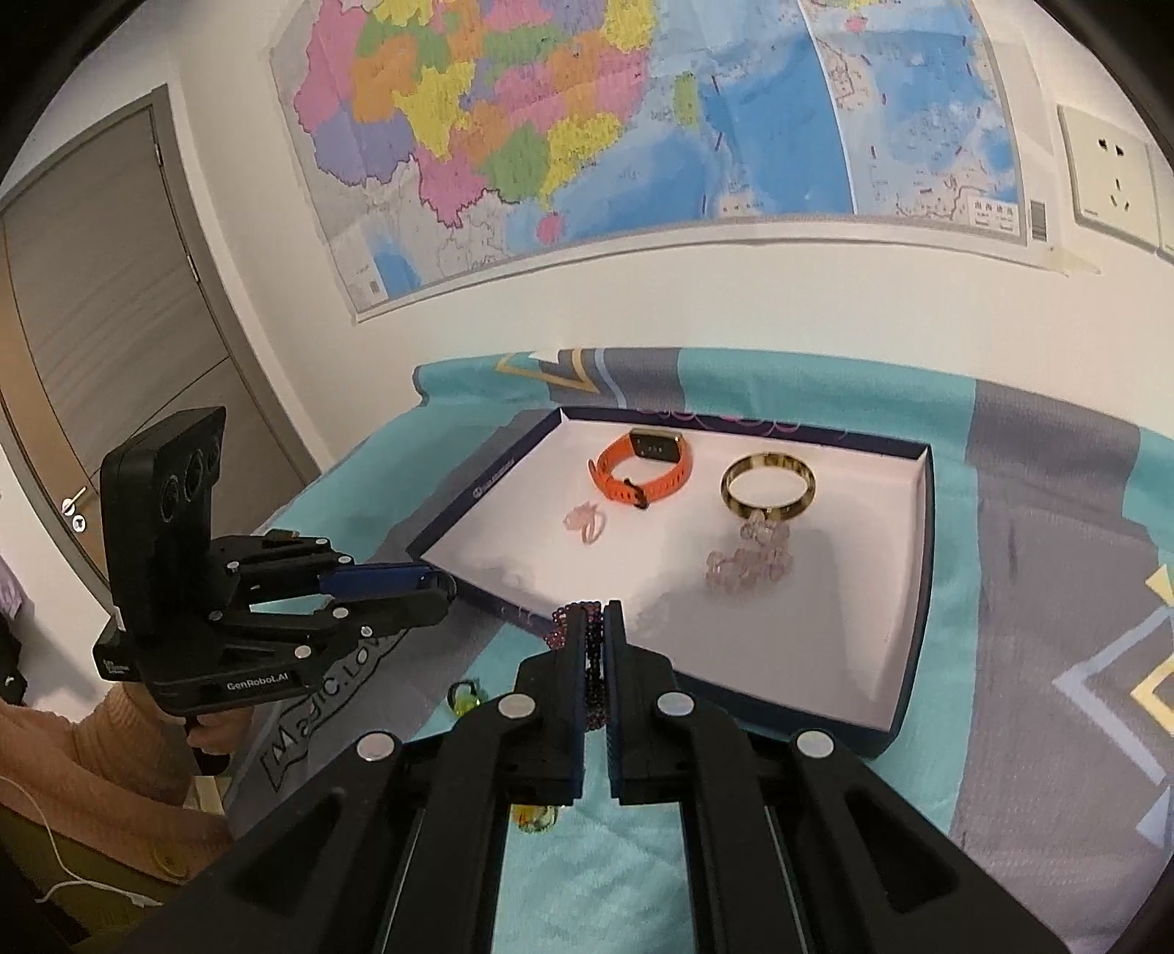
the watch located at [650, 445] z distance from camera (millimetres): 328
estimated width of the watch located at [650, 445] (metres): 0.068
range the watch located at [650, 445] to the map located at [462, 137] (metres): 0.385
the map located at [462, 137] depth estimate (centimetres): 33.7
